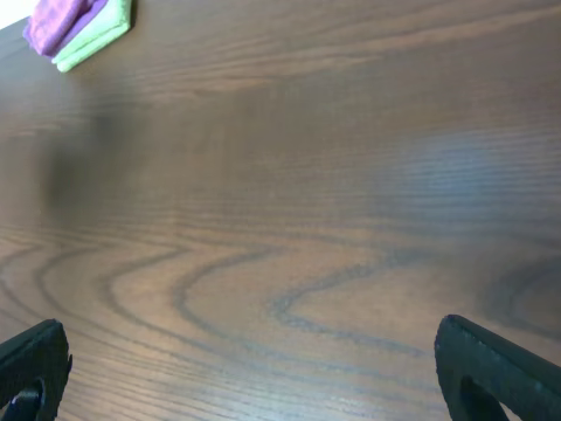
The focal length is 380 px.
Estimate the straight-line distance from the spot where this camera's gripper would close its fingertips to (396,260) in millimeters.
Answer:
193

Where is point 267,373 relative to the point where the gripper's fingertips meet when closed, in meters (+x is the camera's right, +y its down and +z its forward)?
(-0.001, 0.081, 0.175)

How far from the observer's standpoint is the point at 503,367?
0.07 metres

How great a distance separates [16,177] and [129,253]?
0.29 meters

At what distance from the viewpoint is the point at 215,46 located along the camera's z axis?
1.466 ft

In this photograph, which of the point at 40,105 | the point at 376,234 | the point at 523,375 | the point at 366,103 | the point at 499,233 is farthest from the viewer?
the point at 40,105

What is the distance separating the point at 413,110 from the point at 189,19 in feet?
1.12

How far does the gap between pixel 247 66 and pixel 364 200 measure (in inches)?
8.37

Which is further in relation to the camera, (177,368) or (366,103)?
(366,103)

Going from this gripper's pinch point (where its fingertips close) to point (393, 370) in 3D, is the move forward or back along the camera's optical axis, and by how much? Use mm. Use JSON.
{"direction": "forward", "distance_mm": 146}

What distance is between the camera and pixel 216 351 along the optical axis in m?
0.29

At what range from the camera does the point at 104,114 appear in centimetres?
48.8

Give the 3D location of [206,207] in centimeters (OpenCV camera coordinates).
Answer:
(-7.0, -0.3, 35.2)

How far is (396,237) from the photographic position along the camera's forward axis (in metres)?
0.27

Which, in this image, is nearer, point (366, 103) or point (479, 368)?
point (479, 368)

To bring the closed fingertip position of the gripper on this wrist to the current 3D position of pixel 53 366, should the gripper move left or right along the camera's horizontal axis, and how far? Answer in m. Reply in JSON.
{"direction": "left", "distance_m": 0.045}

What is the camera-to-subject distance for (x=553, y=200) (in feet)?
0.80

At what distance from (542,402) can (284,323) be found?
22.4 cm

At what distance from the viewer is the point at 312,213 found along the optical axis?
0.30 m

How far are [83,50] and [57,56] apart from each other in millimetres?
50

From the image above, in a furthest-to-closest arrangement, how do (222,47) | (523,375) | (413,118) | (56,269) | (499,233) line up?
(222,47) > (56,269) > (413,118) > (499,233) > (523,375)

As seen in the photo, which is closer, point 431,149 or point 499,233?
point 499,233

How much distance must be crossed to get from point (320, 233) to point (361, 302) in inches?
2.37

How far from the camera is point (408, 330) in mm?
246

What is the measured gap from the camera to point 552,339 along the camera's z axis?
21.8 cm

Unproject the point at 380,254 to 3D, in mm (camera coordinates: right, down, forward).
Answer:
(69, 31, 272)

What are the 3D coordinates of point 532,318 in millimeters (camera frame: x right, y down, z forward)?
(140, 61, 225)
